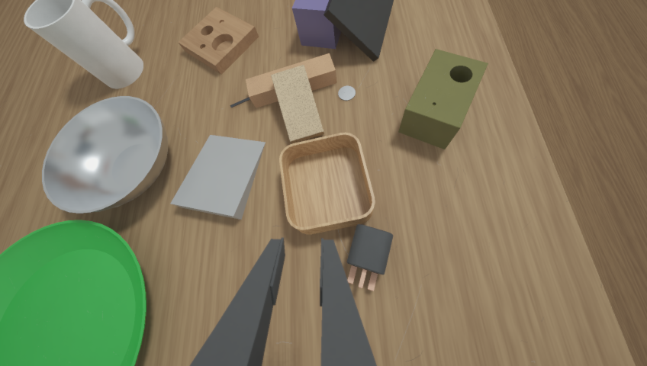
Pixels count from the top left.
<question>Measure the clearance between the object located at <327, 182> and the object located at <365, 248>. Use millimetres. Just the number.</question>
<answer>4</answer>
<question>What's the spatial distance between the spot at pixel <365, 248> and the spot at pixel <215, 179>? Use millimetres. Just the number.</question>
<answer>206</answer>
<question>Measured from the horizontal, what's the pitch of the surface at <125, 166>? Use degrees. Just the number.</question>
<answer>0</answer>
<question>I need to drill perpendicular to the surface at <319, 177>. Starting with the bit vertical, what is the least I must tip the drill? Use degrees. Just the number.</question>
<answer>0</answer>
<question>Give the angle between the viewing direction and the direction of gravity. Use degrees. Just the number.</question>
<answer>21</answer>
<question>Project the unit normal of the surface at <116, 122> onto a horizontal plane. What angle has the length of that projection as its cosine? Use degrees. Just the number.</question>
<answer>38</answer>
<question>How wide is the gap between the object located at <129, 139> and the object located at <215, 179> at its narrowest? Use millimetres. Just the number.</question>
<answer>29</answer>
